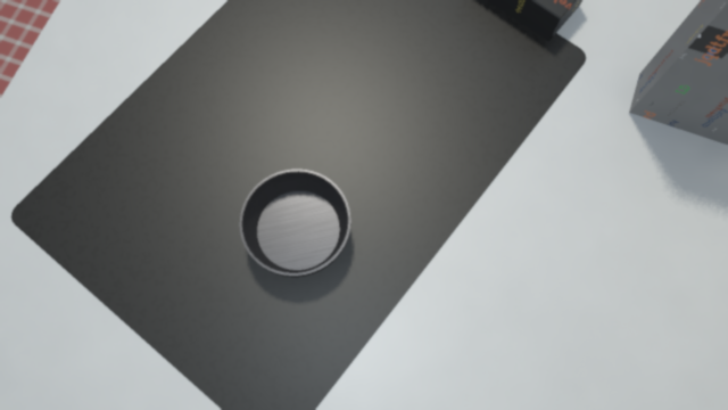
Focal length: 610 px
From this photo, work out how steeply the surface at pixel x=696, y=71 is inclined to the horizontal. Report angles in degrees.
90°.
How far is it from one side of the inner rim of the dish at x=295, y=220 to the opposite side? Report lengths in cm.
6.2 cm.
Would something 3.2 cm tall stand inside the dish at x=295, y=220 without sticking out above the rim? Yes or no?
No.
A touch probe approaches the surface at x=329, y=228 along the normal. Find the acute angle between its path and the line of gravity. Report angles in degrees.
0°.
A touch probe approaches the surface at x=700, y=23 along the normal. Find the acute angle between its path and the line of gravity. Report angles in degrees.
90°.
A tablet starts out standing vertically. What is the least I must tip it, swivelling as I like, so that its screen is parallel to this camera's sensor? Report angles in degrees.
72°.
